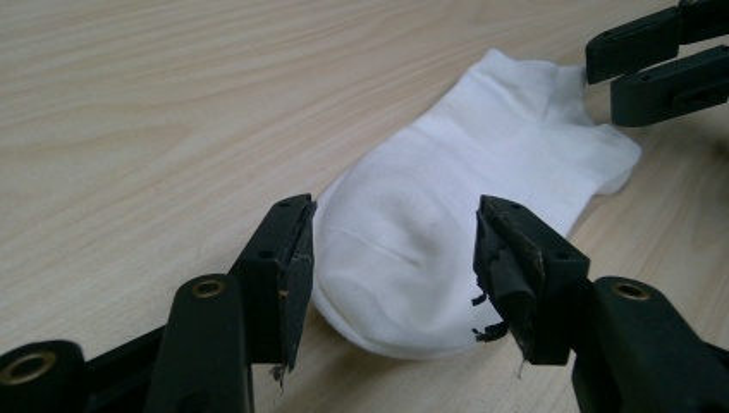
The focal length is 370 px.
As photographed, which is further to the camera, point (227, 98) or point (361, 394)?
point (227, 98)

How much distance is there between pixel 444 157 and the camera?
0.16 m

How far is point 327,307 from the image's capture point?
99 millimetres

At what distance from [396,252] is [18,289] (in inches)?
4.25

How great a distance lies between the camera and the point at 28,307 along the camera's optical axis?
0.10 meters

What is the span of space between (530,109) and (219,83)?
0.500ft

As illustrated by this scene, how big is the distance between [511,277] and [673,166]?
0.658ft

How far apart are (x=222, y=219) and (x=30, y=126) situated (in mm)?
77

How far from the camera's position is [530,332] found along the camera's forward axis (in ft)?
0.24

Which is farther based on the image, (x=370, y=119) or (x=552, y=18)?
(x=552, y=18)

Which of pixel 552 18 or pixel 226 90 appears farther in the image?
pixel 552 18

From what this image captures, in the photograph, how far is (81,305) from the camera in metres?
0.10

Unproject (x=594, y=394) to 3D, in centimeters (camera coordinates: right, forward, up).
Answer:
(4.0, 6.5, -3.3)

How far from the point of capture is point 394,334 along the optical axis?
0.10 m

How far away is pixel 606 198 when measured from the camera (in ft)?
0.60

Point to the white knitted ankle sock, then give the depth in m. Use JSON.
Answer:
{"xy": [465, 214], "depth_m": 0.141}

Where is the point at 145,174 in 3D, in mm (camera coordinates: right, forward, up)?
(-78, 132, 11)

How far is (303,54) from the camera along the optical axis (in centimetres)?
19.0
